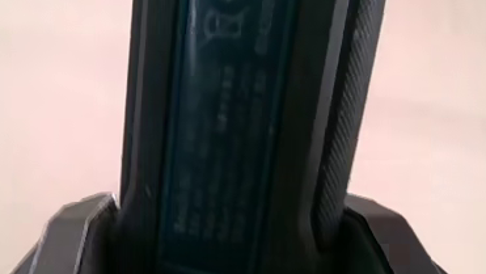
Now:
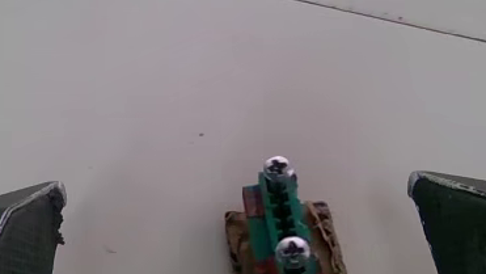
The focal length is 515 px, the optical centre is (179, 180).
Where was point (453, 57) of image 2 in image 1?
hidden
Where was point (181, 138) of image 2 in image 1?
hidden
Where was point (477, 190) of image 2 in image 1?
on the gripper
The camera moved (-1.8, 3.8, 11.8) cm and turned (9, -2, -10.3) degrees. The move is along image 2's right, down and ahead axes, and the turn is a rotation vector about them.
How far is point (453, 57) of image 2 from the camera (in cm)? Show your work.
Match in image 1: hidden, so can't triangulate
Depth by eye ≈ 15.2 cm
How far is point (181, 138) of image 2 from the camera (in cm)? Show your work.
Match in image 1: hidden, so can't triangulate
Depth by eye ≈ 14.4 cm
